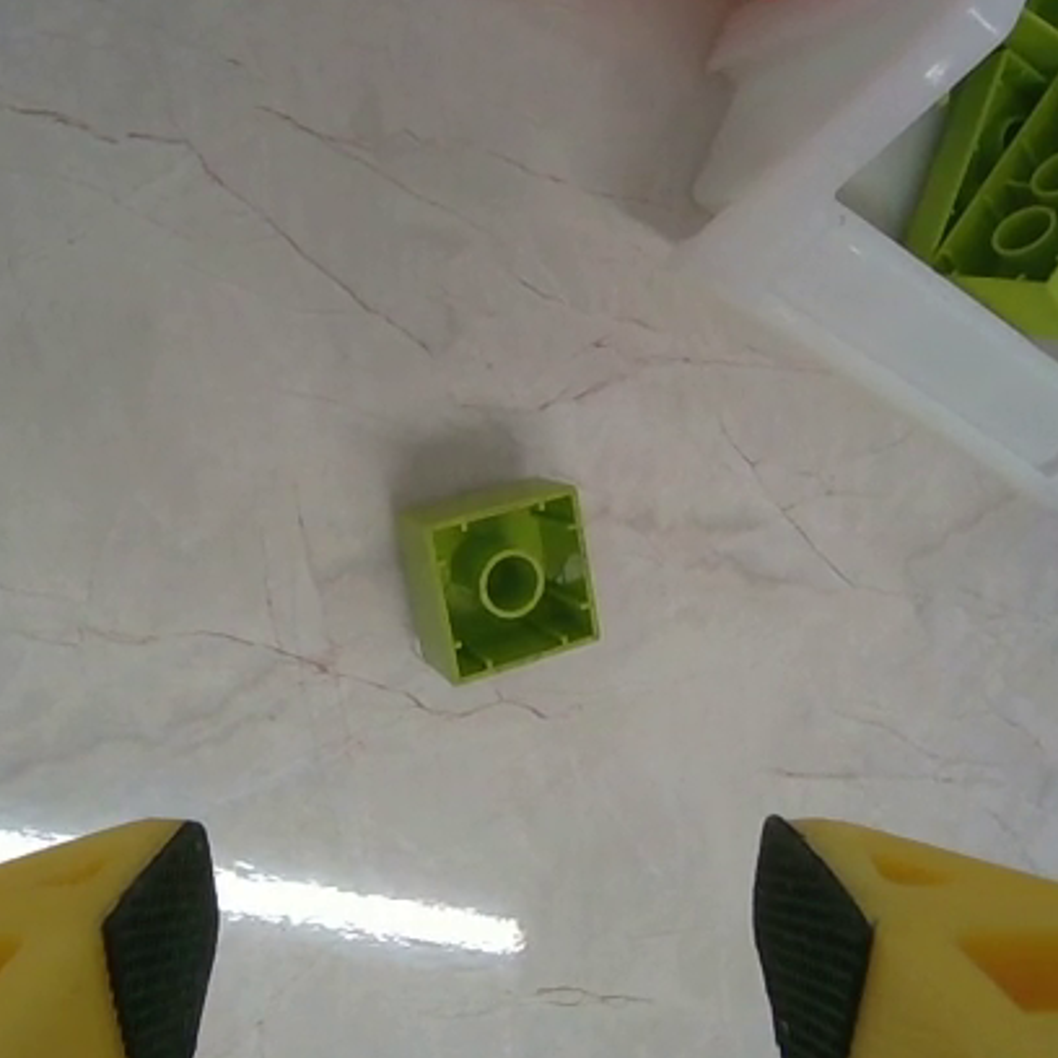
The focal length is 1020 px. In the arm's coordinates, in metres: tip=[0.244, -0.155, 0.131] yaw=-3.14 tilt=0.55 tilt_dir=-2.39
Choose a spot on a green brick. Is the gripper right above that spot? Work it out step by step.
Green brick: at (501, 579)
Where the gripper would land: (238, 622)
Offset right in the image: about 0.048 m
Offset up in the image: about 0.008 m
Image right, in the arm's axes = (cos(yaw), sin(yaw)) = (cos(-3.14), sin(-3.14)) = (-1.000, -0.002)
Image up, in the arm's axes = (-sin(yaw), cos(yaw)) = (0.002, -1.000)
Move = offset right * image right + offset up * image up = 0.048 * (-1.000, -0.002) + 0.008 * (0.002, -1.000) = (-0.048, -0.008) m
Goal = tip + move = (0.244, -0.155) + (-0.048, -0.008) = (0.196, -0.163) m
Length of the move = sqrt((-0.048)^2 + (-0.008)^2) = 0.049 m
Lined up (within 0.02 m)? 0.049 >= 0.02, so no
